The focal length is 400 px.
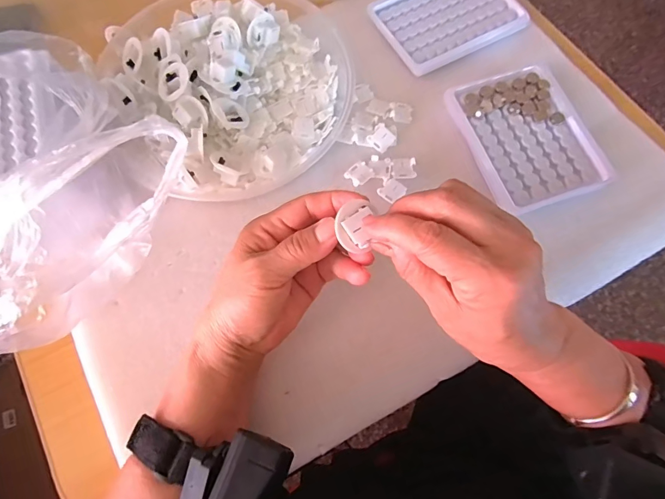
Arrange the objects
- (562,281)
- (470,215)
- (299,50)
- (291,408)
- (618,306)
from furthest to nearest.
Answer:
1. (618,306)
2. (299,50)
3. (562,281)
4. (291,408)
5. (470,215)

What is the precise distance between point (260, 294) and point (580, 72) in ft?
1.25

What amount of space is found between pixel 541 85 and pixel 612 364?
0.807 ft

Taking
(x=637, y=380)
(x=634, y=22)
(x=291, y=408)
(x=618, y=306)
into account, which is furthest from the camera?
(x=634, y=22)

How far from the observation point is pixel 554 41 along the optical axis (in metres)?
0.41

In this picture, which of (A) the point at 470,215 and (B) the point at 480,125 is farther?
(B) the point at 480,125

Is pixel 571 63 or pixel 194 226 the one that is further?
pixel 571 63

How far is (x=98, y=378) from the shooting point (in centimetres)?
28.9

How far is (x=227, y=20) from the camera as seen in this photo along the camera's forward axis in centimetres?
35.5

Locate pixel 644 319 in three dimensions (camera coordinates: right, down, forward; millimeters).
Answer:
(791, 179, 1065)

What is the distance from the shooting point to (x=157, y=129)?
7.90 inches

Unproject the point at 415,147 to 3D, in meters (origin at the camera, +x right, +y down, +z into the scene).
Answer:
(0.075, -0.093, 0.367)

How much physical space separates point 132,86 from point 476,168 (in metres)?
0.30

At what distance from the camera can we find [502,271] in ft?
0.64

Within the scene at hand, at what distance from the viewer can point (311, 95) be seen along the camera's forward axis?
1.178ft

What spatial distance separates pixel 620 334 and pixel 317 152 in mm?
1053

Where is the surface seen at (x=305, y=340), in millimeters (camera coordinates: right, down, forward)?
(-23, 73, 315)

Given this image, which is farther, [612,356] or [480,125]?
[480,125]

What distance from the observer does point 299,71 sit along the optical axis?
0.36 metres

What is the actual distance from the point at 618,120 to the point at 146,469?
1.563ft

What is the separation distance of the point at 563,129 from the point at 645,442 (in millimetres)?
248

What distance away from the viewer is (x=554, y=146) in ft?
1.16

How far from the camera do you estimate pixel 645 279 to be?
3.570 ft
